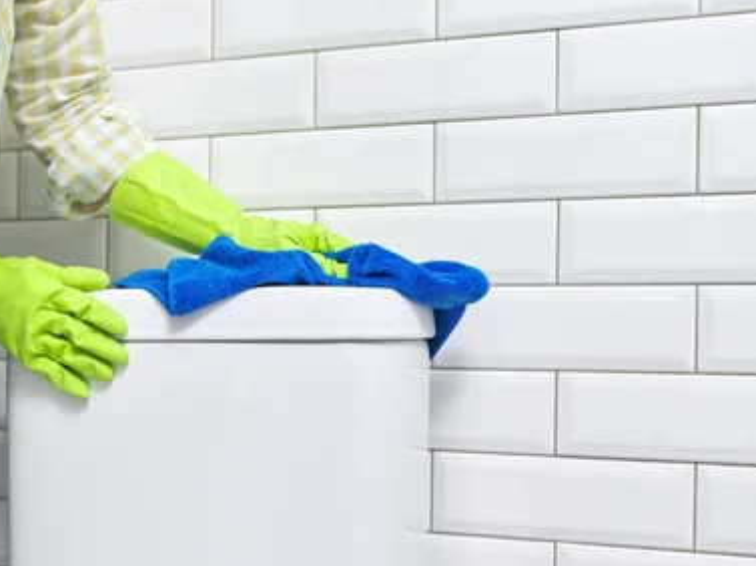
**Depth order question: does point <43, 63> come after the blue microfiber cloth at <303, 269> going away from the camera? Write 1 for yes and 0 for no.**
1

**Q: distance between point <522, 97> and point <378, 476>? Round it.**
Roughly 0.4 m.

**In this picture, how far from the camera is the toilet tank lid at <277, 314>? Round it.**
Close to 1.3 m.

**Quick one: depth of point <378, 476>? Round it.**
It's roughly 1.3 m from the lens.

